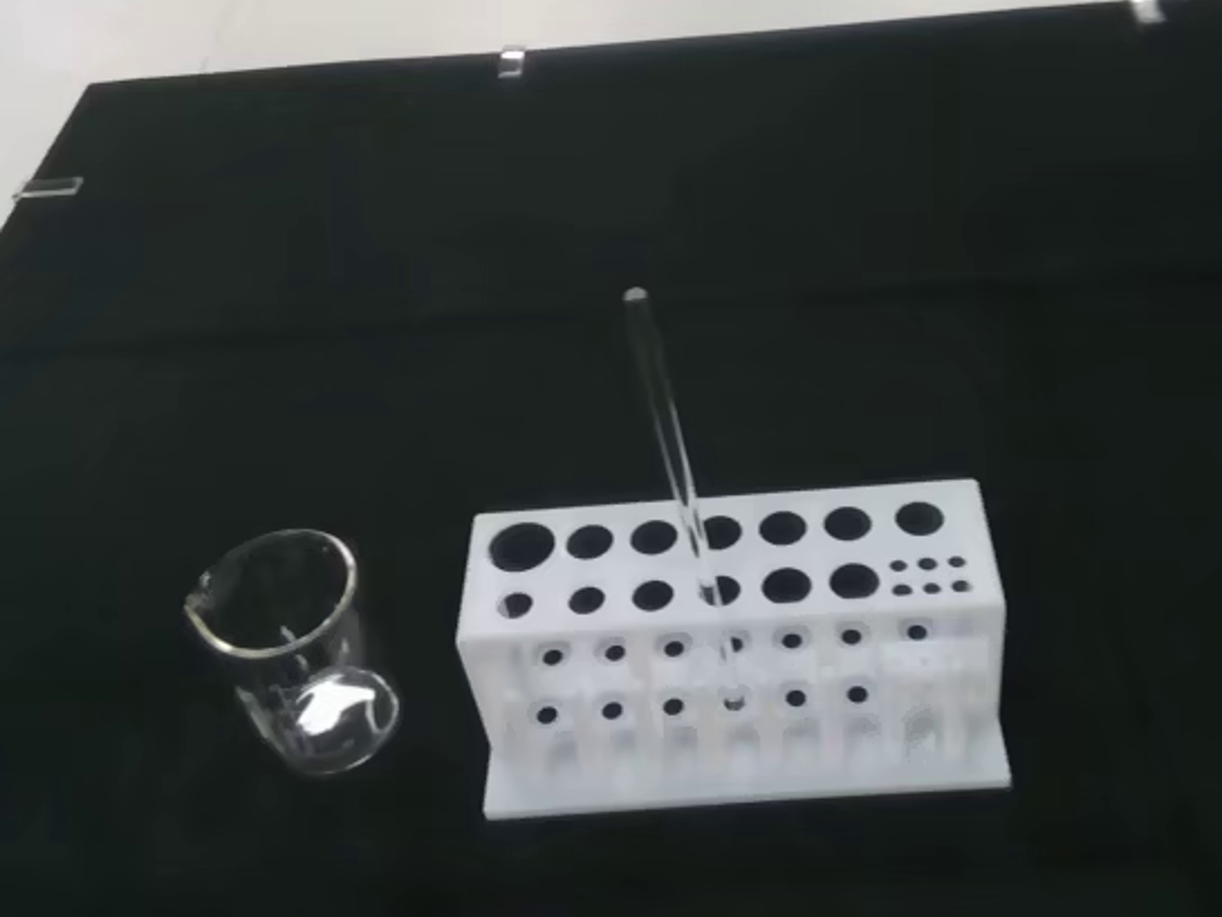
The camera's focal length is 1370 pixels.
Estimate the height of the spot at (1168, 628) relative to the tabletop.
It's 0.000 metres up.
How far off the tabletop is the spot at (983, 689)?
Its height is 0.036 metres.
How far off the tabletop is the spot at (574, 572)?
Its height is 0.088 metres.
